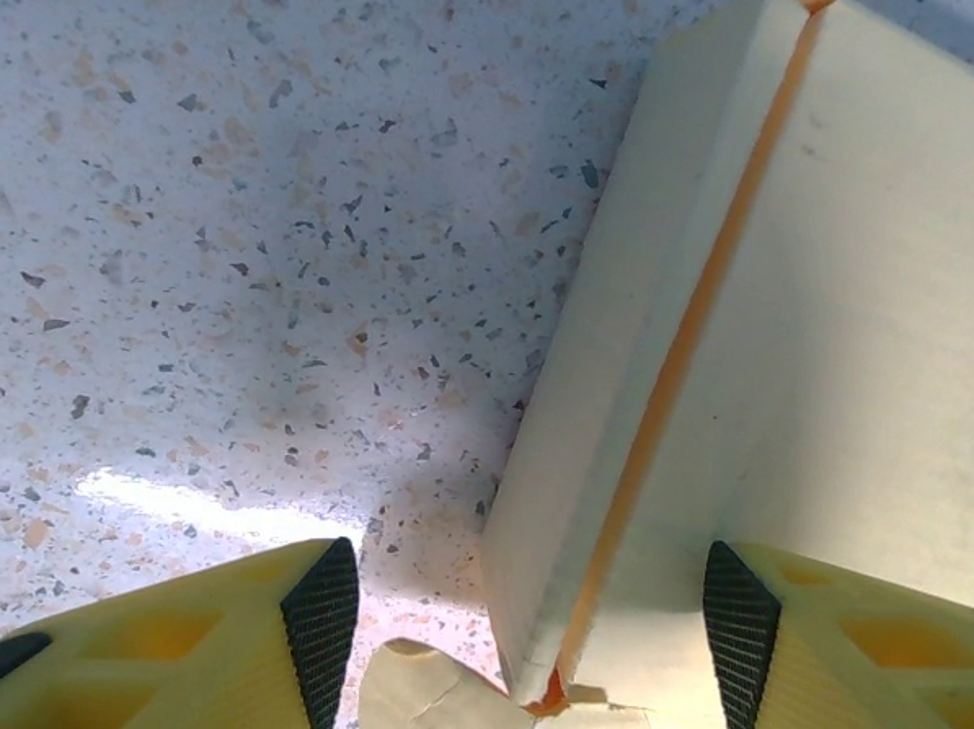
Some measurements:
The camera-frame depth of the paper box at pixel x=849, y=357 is 9.3 cm.
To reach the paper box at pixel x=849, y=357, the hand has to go right.
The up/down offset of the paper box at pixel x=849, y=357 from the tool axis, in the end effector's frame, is 2.8 cm up.
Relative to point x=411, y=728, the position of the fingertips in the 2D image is higher.
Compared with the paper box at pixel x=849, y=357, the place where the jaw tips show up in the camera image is lower.
